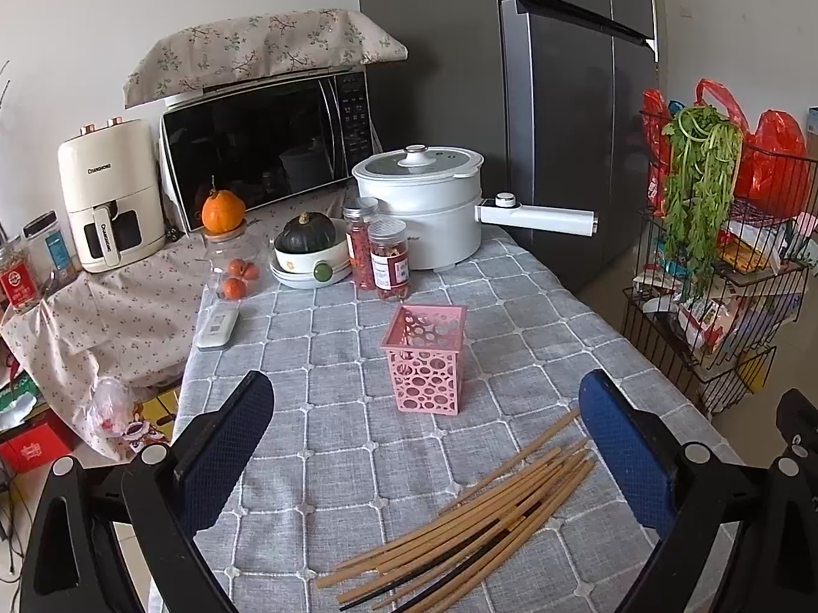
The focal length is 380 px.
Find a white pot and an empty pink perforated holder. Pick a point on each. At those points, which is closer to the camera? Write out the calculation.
White pot: pixel (423, 202), depth ≈ 59.2 cm
Empty pink perforated holder: pixel (426, 361), depth ≈ 36.2 cm
Depths: 36.2 < 59.2
Closer to the camera: empty pink perforated holder
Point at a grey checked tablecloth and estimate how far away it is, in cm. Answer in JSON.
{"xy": [331, 397], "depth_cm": 42.9}
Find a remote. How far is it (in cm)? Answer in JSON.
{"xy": [218, 321], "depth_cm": 54.6}
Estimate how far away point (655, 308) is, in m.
0.63
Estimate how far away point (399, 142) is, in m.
1.05
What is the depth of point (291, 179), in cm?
75.6
